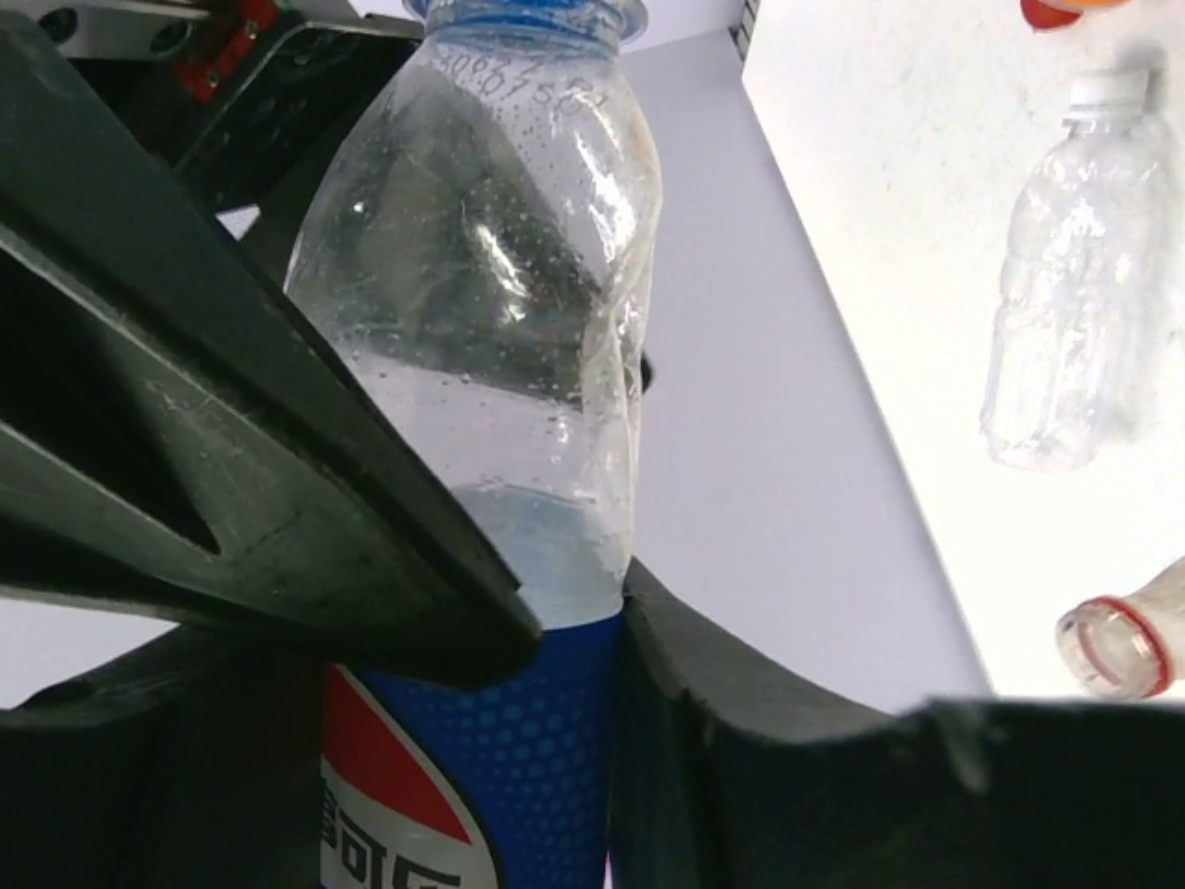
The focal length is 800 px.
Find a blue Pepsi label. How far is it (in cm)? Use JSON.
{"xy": [463, 801], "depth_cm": 9.8}
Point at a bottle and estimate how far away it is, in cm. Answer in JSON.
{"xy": [1085, 236], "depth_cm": 41.5}
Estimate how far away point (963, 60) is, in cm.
51.7
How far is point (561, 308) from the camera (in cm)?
9.1
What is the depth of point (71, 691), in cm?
7.7
